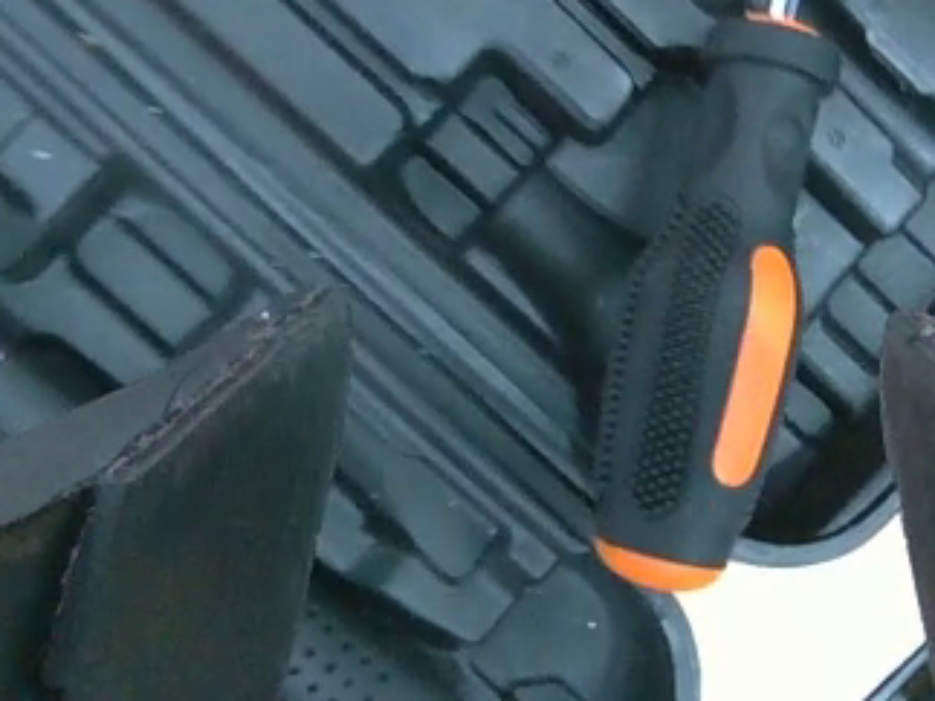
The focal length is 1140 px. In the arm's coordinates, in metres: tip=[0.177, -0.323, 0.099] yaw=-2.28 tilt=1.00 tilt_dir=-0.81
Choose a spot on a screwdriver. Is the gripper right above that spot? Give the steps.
Screwdriver: pixel (699, 372)
Going straight down, the gripper lands at: (562, 326)
Gap right in the picture ≈ 0.019 m
Gap up in the picture ≈ -0.007 m
Picture right, in the arm's axes = (cos(yaw), sin(yaw)) = (cos(-2.28), sin(-2.28)) = (-0.651, -0.759)
Picture up, in the arm's axes = (-sin(yaw), cos(yaw)) = (0.759, -0.651)
Move = gap right * picture right + gap up * picture up = 0.019 * (-0.651, -0.759) + (-0.007) * (0.759, -0.651) = (-0.018, -0.010) m
Target = tip + move = (0.177, -0.323) + (-0.018, -0.010) = (0.159, -0.333) m
Length of the move = sqrt((-0.018)^2 + (-0.010)^2) = 0.021 m
Lined up (within 0.02 m)? 0.021 >= 0.02, so no
